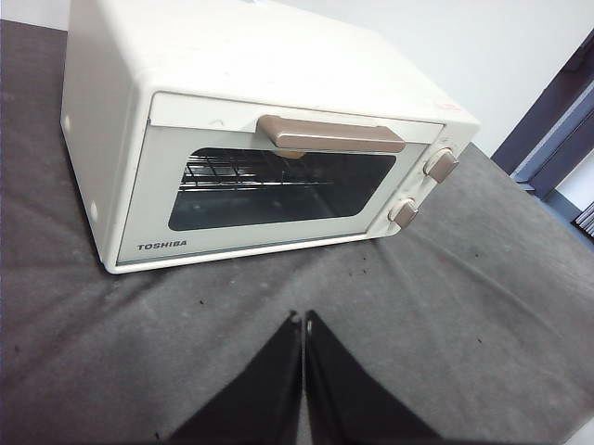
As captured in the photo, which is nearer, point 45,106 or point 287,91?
point 287,91

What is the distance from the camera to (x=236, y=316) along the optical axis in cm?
39.8

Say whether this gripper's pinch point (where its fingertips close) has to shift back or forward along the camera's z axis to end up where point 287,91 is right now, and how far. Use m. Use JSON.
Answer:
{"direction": "forward", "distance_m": 0.183}

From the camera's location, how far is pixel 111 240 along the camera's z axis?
32.2 cm

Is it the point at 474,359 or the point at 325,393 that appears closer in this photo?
the point at 325,393

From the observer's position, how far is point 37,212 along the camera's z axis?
38.9 centimetres

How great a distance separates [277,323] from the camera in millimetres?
412

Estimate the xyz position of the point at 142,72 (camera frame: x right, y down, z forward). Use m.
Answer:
(-0.093, -0.087, 0.244)

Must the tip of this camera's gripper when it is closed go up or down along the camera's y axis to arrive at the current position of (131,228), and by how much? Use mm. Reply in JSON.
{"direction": "up", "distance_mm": 25}

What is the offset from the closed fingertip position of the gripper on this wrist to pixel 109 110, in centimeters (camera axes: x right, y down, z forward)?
(-13.5, -10.7, 16.8)

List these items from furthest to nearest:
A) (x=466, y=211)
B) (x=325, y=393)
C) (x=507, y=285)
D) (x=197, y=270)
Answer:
(x=466, y=211)
(x=507, y=285)
(x=197, y=270)
(x=325, y=393)

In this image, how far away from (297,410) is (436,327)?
0.443 metres

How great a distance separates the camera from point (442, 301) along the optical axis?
0.547 meters

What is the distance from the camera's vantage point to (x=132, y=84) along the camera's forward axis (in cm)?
24.8

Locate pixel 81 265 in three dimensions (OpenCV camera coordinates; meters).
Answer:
(-0.194, 0.037, 0.369)

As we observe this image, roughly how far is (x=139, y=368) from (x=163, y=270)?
0.100 meters

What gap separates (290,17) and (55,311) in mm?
355

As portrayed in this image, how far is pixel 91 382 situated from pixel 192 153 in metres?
0.181

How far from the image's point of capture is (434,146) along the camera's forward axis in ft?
1.439

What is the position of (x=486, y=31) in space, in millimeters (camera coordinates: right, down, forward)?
(481, -504, 1116)

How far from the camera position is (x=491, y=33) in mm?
1132

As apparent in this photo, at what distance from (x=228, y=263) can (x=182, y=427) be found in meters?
0.376

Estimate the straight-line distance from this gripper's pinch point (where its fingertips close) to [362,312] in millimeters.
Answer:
359

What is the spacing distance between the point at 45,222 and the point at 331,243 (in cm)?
29.3

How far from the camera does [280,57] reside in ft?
1.132

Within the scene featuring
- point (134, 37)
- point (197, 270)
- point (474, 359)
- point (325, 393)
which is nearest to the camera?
point (325, 393)

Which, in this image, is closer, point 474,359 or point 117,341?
point 117,341
